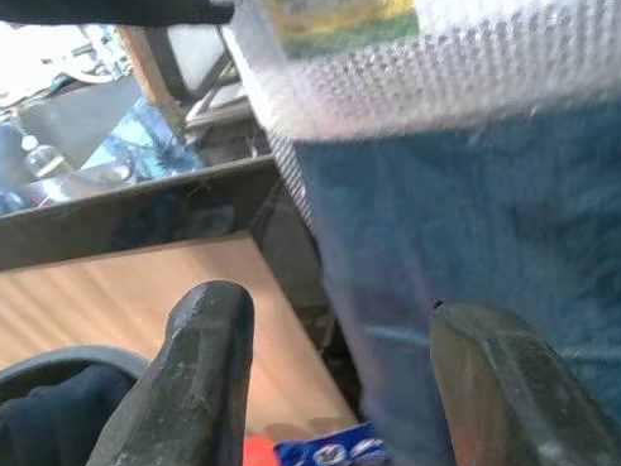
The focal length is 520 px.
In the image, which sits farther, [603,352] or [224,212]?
[224,212]

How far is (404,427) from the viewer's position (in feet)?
1.788

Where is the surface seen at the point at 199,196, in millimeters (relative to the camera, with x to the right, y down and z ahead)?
(-129, -42, 581)

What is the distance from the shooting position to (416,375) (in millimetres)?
472

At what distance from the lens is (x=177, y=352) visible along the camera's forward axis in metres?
0.069

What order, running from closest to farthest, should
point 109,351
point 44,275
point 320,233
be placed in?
point 109,351, point 320,233, point 44,275

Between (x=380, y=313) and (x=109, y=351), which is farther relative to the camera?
(x=380, y=313)

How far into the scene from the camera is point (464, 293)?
0.393 meters

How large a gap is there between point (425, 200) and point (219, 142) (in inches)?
12.07

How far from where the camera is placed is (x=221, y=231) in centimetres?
61.1

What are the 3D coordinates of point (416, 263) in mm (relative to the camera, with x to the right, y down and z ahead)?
(83, 24, 396)

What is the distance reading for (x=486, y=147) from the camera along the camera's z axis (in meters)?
0.322

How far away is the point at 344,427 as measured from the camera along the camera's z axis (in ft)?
2.755

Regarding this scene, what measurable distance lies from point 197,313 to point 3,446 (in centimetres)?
21.0

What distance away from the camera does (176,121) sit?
2.055 ft

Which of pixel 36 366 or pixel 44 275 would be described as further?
pixel 44 275

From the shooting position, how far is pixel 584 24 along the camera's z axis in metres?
0.255

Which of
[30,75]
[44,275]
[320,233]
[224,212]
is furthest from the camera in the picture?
[30,75]

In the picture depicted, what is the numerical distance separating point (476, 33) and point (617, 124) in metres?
0.100

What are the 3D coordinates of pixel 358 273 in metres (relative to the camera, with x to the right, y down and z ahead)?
(0.042, 0.036, 0.441)

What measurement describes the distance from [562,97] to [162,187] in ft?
1.424

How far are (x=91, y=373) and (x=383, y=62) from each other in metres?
0.237

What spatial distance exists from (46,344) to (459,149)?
831 mm
